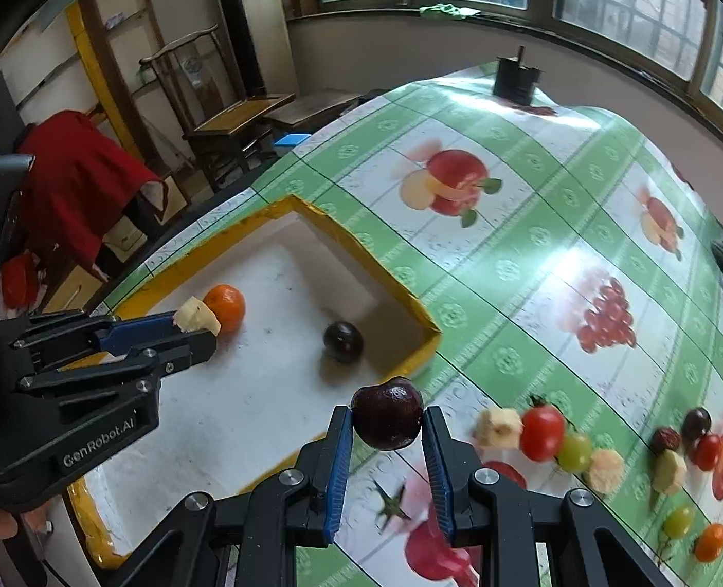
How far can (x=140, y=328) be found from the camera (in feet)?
0.475

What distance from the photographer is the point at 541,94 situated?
388mm

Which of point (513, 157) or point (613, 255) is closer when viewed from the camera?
point (613, 255)

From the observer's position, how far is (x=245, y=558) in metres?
0.044

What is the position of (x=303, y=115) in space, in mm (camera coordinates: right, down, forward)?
(-239, -722, 1124)

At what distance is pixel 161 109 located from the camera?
1.355 m

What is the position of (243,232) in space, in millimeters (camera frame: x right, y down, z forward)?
(-103, -55, 263)

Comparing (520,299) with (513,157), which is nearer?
(520,299)

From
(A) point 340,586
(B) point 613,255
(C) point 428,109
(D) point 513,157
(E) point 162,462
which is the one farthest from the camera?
(C) point 428,109

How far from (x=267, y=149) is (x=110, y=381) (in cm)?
197.5

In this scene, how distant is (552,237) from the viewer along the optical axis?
25.6cm

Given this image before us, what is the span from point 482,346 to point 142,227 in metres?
1.540

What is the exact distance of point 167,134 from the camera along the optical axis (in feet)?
4.902

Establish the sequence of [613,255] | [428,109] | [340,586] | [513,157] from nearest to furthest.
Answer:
[340,586], [613,255], [513,157], [428,109]

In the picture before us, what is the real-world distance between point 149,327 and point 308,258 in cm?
14.3

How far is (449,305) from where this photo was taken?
0.231 m

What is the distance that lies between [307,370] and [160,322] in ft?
0.340

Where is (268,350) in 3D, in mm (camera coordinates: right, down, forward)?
(-69, 40, 222)

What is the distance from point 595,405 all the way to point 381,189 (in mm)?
255

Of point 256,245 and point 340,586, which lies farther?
point 256,245

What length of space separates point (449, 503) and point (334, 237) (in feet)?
0.658

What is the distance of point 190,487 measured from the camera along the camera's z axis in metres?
0.169

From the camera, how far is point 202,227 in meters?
0.292
